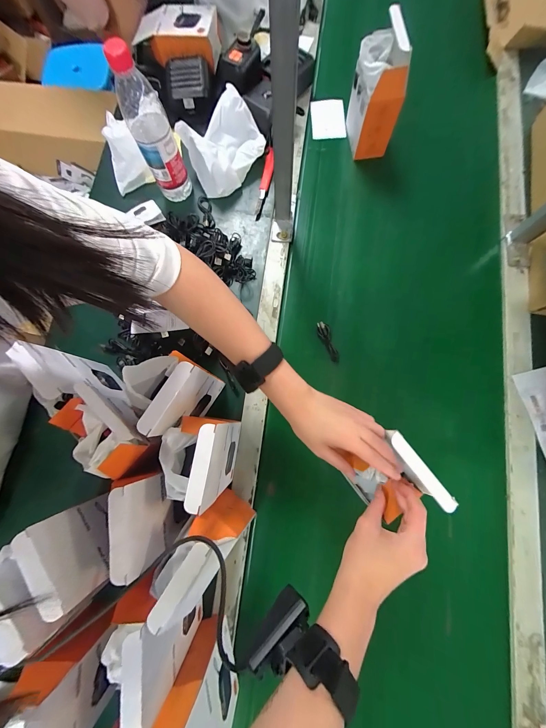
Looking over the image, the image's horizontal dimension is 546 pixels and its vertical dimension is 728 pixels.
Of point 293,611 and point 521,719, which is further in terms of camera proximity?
point 521,719

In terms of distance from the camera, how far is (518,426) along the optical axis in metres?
0.452

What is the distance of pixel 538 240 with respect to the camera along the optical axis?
40.5 cm

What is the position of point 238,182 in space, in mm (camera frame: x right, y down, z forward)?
(-70, -365, 553)

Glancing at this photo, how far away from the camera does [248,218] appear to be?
55.9 cm

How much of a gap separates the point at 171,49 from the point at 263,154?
0.983ft

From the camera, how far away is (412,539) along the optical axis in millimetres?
280

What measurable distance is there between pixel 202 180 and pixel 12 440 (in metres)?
0.601

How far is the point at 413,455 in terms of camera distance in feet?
0.978

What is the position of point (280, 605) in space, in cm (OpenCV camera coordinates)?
(0.7, 24.4, 27.8)

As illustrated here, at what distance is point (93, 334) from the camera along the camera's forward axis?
0.589 metres

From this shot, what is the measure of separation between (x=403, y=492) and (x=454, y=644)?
0.856 m

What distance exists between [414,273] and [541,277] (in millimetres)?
263

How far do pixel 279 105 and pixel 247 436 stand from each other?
46.7cm

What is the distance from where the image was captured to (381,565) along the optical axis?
10.56 inches

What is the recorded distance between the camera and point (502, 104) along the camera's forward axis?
0.580 metres

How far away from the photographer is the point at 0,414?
1.446 ft

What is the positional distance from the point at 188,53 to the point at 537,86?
0.745 m

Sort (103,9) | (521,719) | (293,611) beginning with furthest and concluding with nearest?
(103,9) → (521,719) → (293,611)

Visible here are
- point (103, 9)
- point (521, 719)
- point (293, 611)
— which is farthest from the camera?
point (103, 9)

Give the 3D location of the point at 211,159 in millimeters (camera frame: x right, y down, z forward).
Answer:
(-113, -373, 501)

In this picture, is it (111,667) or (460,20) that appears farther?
(460,20)

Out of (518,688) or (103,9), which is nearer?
(518,688)
